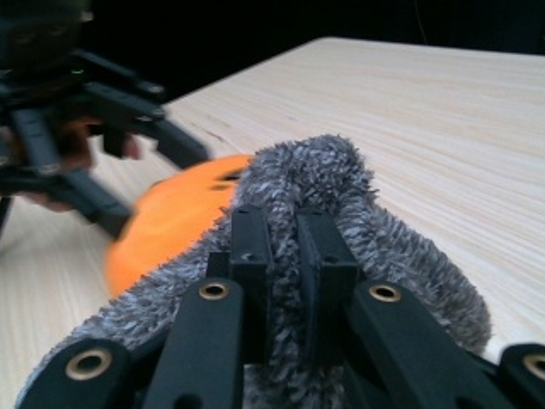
In camera coordinates, pixel (329, 253) has a depth of 0.077 m.
From where the picture was taken, pixel (9, 80) is about 0.187 m away.
Seen from the camera, pixel (40, 288) lies at a depth of 0.277 m.
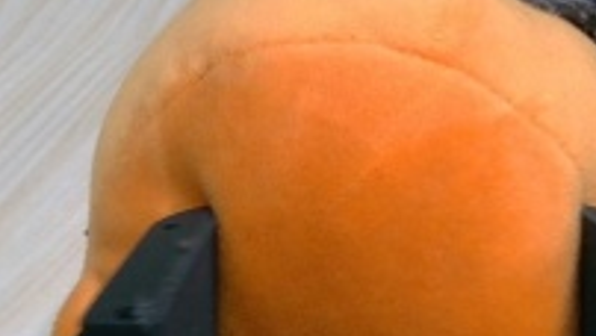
In camera coordinates, pixel (417, 290) has a depth of 0.083 m.
From where the picture was taken, pixel (367, 231) is about 0.085 m away.
Seen from the camera, pixel (328, 140) lies at a depth of 0.086 m.
